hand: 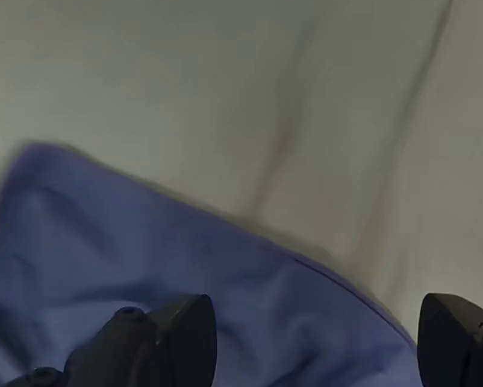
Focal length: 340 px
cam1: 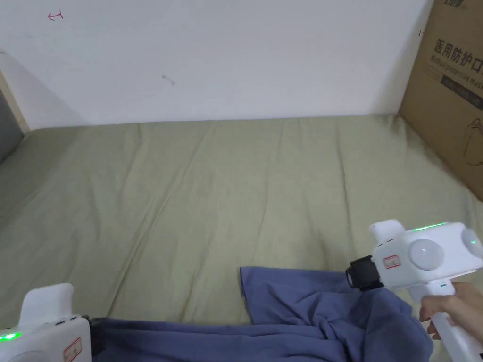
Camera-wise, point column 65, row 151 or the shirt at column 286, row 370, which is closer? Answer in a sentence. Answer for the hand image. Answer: Between the shirt at column 286, row 370 and point column 65, row 151, the nearer to the camera turns out to be the shirt at column 286, row 370.
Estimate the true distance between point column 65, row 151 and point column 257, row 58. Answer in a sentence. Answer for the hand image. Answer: The distance from point column 65, row 151 to point column 257, row 58 is 15.3 centimetres.
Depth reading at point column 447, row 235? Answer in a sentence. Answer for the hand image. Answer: Seen from the camera, point column 447, row 235 lies at a depth of 15.8 centimetres.
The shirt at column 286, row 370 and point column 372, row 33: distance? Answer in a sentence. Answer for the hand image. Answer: The shirt at column 286, row 370 and point column 372, row 33 sit about 23.3 centimetres from each other.
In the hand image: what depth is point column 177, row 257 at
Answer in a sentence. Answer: The camera sees point column 177, row 257 at a depth of 18.5 centimetres.
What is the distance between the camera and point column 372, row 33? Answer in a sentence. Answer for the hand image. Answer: Point column 372, row 33 lies at roughly 22.5 centimetres from the camera.
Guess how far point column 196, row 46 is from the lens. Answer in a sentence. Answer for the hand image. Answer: Looking through the camera, point column 196, row 46 is about 25.1 centimetres away.
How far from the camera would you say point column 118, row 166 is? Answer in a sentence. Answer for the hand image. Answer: Looking through the camera, point column 118, row 166 is about 21.7 centimetres away.
